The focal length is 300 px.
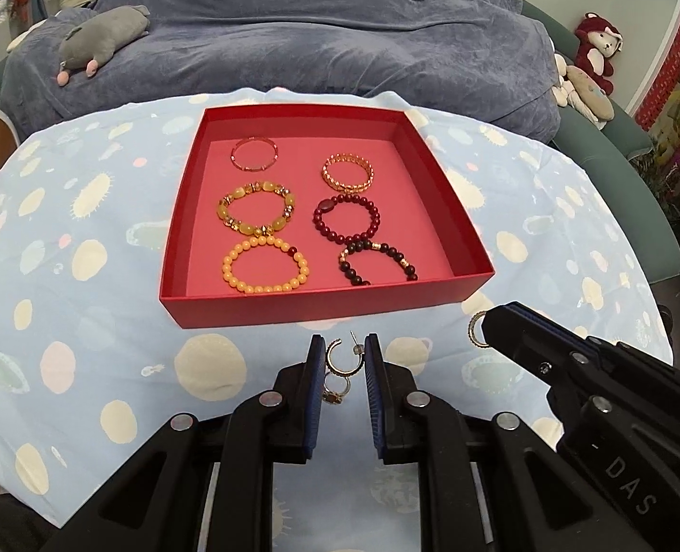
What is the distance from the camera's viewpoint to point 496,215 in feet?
1.061

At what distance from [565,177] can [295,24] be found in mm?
983

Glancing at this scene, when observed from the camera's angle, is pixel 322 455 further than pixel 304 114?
No

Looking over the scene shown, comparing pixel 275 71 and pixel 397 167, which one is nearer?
pixel 397 167

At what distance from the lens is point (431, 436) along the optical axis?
6.3 cm

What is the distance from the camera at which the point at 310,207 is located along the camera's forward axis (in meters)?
0.275

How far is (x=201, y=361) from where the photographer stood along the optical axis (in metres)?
0.187

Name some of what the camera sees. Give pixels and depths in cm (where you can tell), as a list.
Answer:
- gold hoop earring [340, 356]
- red tray [324, 307]: 19.9 cm
- gold ring [332, 393]
- small gold hoop [475, 331]

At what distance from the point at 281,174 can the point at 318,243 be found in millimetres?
98

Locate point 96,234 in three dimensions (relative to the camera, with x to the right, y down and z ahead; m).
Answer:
(-0.242, -0.038, 0.216)

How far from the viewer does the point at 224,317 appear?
7.35 inches

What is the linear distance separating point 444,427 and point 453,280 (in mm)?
149

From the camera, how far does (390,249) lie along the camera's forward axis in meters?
0.258

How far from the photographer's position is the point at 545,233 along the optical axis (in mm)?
324

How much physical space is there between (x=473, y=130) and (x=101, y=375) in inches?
23.82

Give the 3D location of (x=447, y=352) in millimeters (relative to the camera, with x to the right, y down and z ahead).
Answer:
(86, 62, 222)

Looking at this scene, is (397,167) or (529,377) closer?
(529,377)

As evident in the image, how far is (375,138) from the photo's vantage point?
1.147 ft
